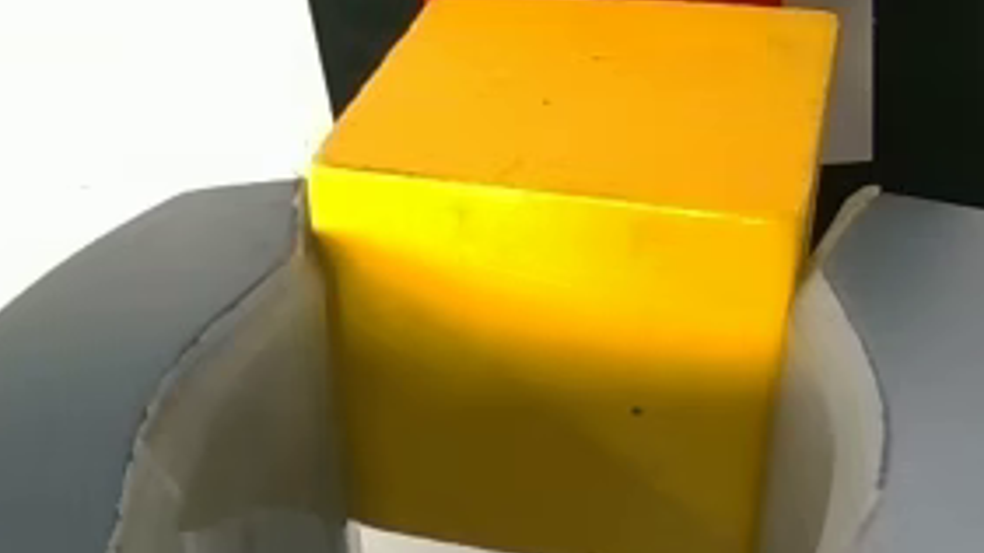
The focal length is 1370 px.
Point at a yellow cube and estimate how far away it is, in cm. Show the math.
Pixel: (562, 201)
Edges: (316, 236), (788, 303)
Span in the image = √((788 - 316)² + (303 - 236)²) = 477 px
Physical span ≈ 3.8 cm
Depth = focal length · physical span / span in the image = 1370 · 3.8 / 477 = 10.9 cm
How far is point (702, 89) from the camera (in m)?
0.12
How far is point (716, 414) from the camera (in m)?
0.11
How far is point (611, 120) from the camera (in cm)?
11.4
